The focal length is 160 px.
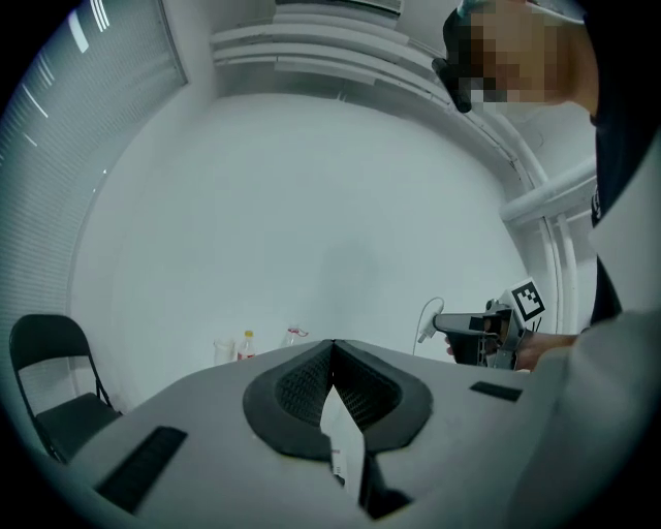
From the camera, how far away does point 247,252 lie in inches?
22.86

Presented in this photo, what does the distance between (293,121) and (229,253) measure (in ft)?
3.052

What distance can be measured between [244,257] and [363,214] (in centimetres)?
54.9

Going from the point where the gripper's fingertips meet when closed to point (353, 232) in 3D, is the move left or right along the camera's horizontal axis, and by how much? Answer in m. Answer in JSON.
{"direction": "right", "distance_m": 0.092}

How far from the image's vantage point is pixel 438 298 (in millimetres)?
670

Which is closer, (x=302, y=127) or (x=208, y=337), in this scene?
(x=208, y=337)

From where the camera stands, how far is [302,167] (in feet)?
2.323

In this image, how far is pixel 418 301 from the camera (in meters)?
0.648

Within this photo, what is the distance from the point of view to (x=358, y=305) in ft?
1.985

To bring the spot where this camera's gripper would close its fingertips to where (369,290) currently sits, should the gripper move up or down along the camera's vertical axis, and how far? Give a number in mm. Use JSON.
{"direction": "down", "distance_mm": 57}

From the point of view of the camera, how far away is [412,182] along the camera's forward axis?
2.636 ft

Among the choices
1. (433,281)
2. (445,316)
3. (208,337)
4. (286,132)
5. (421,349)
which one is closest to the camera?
(445,316)

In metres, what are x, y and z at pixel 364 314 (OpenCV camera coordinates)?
(0.133, 0.203, 0.600)

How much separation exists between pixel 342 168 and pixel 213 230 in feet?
2.268

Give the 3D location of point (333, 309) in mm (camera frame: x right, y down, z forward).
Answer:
(8, 176, 587)

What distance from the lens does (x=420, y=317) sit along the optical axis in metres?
0.634

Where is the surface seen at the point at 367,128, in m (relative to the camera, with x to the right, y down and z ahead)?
(0.251, -0.941, 0.867)

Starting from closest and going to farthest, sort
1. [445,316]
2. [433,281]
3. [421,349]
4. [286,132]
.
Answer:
[445,316] < [421,349] < [433,281] < [286,132]

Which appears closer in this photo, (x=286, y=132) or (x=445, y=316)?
(x=445, y=316)

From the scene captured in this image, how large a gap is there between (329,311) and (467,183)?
4.675 ft

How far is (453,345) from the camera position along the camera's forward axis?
0.203 m

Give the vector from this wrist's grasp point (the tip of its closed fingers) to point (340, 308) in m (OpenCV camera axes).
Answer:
(0.028, 0.120, 0.482)

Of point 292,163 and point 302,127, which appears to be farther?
point 302,127

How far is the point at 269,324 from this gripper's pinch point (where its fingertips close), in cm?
52.1

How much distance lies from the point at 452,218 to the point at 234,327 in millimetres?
1267

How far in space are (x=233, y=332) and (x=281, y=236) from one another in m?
0.422

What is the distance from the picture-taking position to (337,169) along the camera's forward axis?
73.5 centimetres
